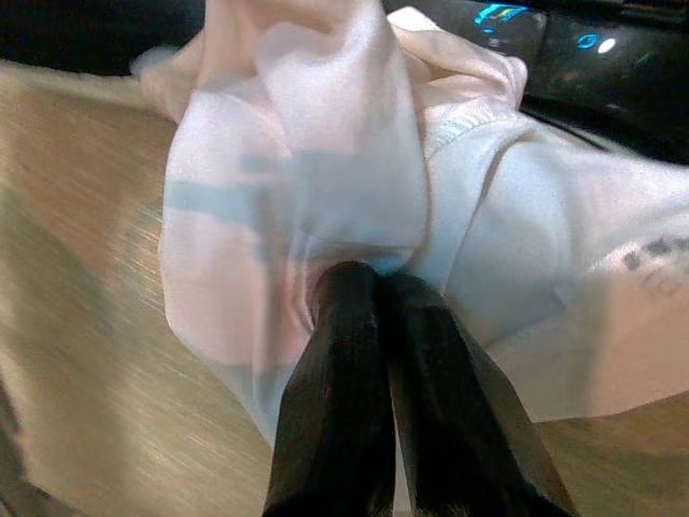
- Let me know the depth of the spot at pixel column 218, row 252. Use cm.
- 9.8 cm
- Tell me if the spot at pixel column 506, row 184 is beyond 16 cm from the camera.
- nope
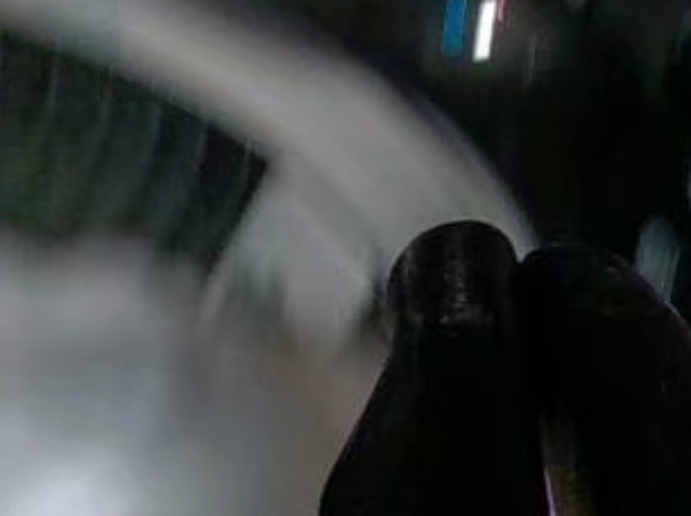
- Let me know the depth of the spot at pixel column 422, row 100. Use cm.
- 51.8 cm
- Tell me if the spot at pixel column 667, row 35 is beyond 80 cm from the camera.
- nope
